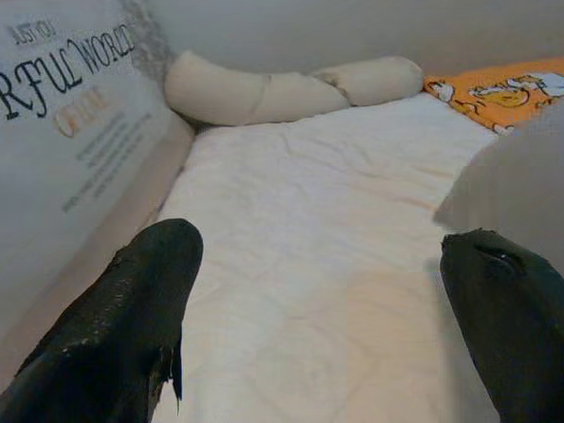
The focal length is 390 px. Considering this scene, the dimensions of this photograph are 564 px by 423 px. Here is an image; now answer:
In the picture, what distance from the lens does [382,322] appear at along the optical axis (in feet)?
1.460

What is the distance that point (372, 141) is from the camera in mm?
874

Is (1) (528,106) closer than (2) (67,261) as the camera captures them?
No

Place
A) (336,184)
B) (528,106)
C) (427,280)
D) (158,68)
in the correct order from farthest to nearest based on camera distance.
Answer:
1. (158,68)
2. (528,106)
3. (336,184)
4. (427,280)

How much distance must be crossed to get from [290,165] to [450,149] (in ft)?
1.098

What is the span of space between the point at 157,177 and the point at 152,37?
0.482 meters

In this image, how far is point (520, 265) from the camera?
0.075 metres

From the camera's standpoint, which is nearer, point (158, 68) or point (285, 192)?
point (285, 192)

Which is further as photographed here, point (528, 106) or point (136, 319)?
point (528, 106)

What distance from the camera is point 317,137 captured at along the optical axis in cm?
93.6

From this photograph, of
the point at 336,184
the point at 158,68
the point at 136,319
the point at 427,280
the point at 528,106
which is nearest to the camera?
the point at 136,319

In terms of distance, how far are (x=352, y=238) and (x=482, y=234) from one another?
0.506 metres

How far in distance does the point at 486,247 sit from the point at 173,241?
7.0 centimetres

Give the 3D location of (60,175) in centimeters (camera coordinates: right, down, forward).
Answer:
(-30.7, -4.9, 53.9)

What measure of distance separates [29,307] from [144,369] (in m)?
0.447

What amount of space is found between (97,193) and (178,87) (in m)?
0.526

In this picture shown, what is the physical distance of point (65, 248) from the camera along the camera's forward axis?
0.512 m

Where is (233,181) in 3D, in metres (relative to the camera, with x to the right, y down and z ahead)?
(-0.101, -0.062, 0.813)

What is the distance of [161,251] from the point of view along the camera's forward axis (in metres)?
0.083

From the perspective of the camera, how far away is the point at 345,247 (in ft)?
1.885

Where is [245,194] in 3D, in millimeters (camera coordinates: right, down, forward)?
(-72, -32, 758)

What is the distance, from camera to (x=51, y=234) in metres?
0.492

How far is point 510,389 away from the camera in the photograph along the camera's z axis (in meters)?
0.071
